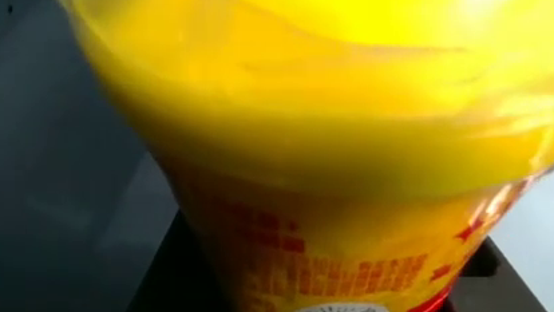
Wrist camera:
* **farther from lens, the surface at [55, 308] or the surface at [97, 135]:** the surface at [97, 135]
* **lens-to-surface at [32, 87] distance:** 32.7 cm
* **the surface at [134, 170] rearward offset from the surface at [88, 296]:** 5.1 cm
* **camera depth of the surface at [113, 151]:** 29.2 cm
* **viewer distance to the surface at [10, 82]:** 32.9 cm
